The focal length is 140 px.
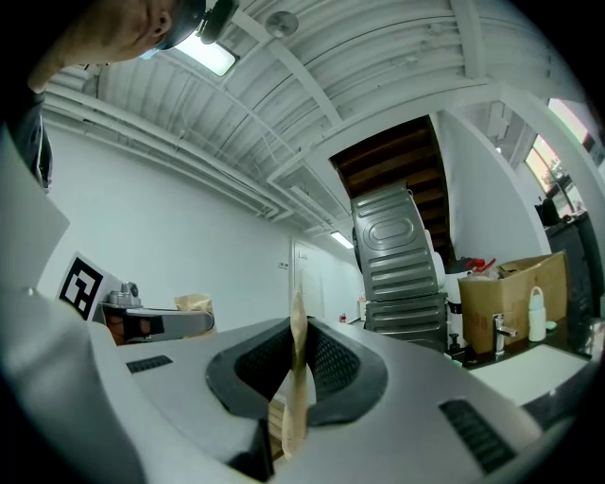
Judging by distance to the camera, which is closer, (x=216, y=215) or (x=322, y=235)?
(x=216, y=215)

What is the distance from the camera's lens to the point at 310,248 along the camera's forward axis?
122.89 inches

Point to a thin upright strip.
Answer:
[295,402]

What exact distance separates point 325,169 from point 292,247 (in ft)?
4.923

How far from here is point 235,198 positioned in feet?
5.665

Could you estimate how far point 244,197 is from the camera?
6.255ft

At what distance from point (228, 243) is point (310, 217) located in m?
1.478

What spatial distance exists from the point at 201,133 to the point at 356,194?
2.064 metres

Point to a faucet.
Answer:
(497,333)

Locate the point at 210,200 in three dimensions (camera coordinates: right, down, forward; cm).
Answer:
(-118.0, -57.9, 159.1)

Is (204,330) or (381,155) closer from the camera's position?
(204,330)

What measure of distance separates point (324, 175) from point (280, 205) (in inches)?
32.42

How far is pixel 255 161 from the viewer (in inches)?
64.11

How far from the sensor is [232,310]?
1.527 meters

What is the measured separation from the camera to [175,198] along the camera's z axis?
1.240 m

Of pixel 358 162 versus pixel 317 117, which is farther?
pixel 358 162

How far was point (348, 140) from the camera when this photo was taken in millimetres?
1212

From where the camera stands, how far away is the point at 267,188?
6.132 ft

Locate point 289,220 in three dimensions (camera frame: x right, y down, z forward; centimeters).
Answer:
(-25.2, -49.3, 272.9)
